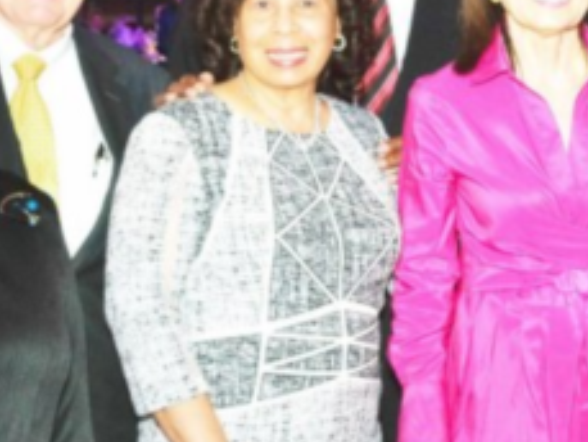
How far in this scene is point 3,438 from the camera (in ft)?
7.19

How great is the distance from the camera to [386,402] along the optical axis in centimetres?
307

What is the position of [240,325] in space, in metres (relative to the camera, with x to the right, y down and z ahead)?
(-0.08, 0.16, 2.42)

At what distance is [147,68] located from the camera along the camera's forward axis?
2846 millimetres

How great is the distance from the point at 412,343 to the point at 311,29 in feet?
1.80

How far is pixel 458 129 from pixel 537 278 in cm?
28

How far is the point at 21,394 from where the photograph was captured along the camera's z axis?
220cm

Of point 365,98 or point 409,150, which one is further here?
point 365,98

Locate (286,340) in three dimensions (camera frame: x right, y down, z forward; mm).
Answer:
(-11, 189, 2433)

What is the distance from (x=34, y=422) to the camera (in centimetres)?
222

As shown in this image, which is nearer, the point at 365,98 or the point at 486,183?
the point at 486,183

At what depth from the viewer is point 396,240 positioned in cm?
255

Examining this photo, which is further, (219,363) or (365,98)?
(365,98)

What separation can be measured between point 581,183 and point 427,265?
11.5 inches

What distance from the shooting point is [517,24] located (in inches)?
101

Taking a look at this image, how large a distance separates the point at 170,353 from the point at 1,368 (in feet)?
0.93

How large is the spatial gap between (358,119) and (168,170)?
39cm

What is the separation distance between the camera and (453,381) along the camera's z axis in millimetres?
2571

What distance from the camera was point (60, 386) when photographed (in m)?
2.25

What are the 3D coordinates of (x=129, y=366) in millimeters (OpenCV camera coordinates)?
(-251, 222, 2385)

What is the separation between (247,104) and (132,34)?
24.4 ft
